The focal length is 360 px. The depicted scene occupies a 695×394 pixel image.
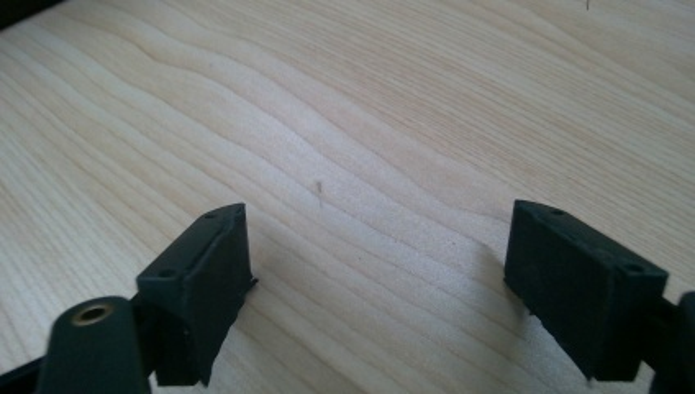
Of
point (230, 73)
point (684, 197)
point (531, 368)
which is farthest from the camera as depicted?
point (230, 73)

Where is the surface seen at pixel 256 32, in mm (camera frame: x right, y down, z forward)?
(-40, -74, 159)

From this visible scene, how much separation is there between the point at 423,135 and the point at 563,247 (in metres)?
0.070

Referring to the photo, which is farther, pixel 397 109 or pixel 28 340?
pixel 397 109

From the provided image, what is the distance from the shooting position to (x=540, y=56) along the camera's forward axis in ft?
0.492

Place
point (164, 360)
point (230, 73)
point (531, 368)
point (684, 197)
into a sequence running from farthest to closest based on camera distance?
point (230, 73) → point (684, 197) → point (531, 368) → point (164, 360)

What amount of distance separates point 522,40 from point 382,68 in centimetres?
6.4

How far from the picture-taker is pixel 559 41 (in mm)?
154

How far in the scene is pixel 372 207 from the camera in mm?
115

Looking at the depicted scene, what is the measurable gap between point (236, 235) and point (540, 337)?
0.083 m

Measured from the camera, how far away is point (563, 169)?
0.398ft

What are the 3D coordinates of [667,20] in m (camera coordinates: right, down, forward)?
(0.145, -0.080, 0.161)

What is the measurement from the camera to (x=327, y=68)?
147 millimetres

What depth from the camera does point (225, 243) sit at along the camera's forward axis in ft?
0.241

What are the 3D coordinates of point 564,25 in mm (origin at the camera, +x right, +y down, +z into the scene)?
(99, -77, 160)

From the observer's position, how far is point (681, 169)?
12.1 cm

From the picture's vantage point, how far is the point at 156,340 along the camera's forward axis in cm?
5.9

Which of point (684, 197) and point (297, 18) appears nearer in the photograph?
point (684, 197)

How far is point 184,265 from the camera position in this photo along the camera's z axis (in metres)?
0.061

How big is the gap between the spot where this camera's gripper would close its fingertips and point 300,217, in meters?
0.023

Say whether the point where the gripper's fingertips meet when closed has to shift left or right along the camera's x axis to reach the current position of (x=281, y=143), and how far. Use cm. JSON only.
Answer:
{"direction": "left", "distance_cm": 3.2}

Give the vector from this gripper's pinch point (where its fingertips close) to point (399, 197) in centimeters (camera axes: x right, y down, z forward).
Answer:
(0.8, -0.6, 0.4)

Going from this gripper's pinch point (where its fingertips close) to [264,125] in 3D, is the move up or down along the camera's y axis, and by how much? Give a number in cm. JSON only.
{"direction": "up", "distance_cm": 3.3}

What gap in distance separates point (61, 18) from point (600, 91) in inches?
9.39

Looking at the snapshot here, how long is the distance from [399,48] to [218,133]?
0.083 meters

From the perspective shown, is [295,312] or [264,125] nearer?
[295,312]

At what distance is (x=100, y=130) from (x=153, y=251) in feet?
0.191
